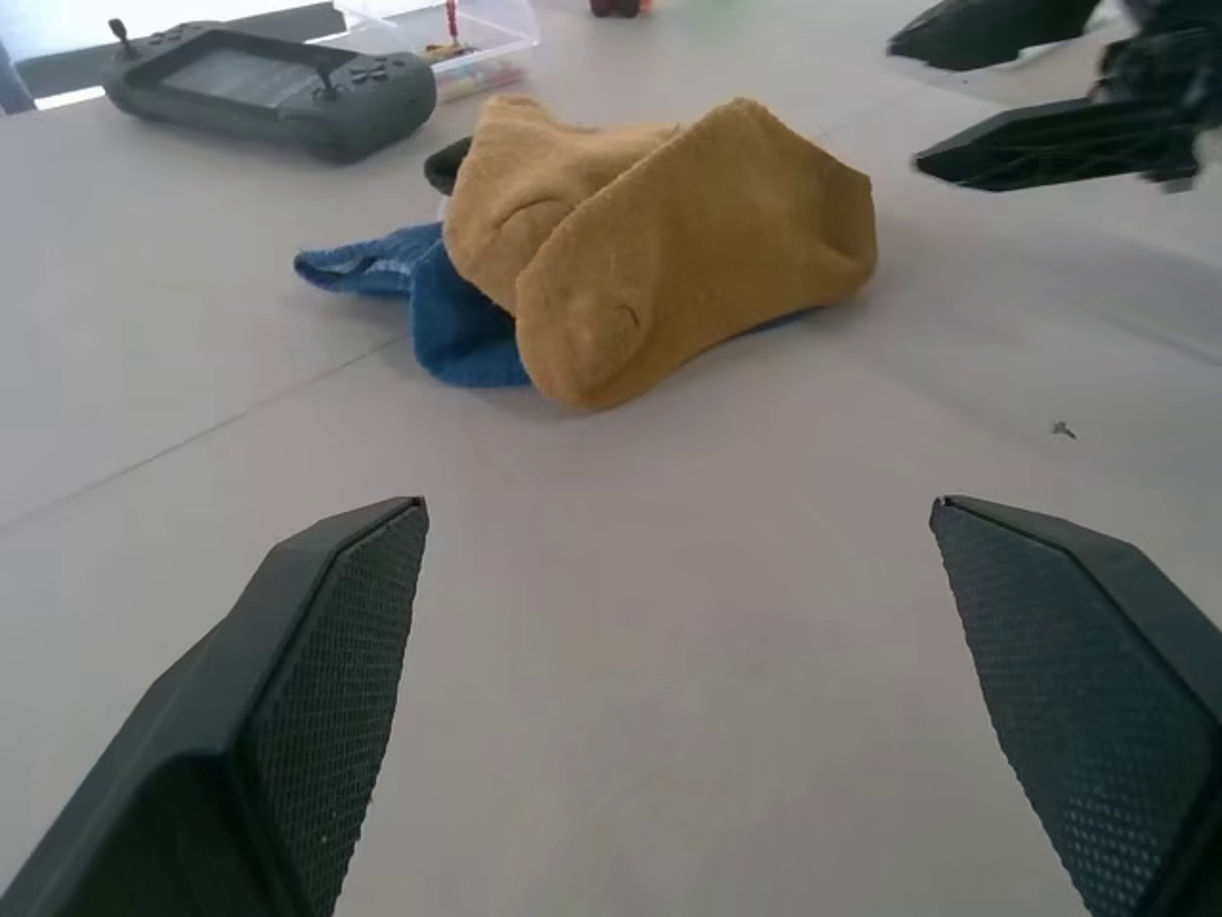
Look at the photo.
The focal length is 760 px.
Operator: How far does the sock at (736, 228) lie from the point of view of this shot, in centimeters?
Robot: 28.2 centimeters
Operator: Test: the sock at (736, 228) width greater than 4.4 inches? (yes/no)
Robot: no
